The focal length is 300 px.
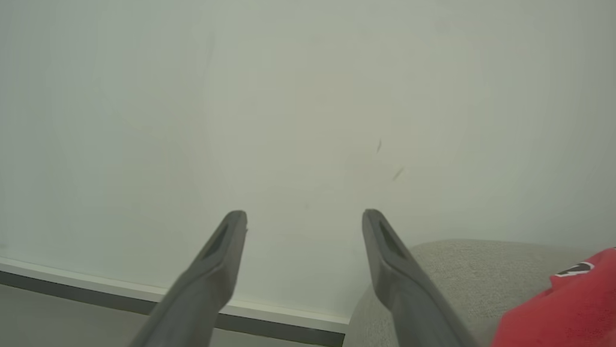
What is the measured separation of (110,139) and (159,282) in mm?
251

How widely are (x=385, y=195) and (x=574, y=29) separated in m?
0.28

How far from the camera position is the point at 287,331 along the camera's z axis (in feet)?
1.58

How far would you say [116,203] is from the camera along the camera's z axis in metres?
0.46

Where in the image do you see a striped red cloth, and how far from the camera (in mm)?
(591, 326), 109 mm

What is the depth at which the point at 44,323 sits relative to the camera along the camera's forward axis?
46.7 cm

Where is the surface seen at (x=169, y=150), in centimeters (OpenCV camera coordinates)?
(-19.8, -3.2, 42.2)

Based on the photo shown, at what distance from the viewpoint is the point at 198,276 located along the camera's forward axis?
0.255ft

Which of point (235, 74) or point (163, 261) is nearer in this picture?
point (235, 74)

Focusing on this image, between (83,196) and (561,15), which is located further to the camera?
(83,196)

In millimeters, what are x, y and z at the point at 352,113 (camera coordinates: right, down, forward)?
(57, -75, 381)

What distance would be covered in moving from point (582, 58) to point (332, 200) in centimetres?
34.3

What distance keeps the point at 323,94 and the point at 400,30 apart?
0.366 feet

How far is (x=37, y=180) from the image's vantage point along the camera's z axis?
0.46 metres

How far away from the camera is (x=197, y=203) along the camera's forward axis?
1.446 feet

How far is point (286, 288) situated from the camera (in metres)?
0.47

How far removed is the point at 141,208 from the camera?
1.489 feet

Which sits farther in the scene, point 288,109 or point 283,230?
point 283,230
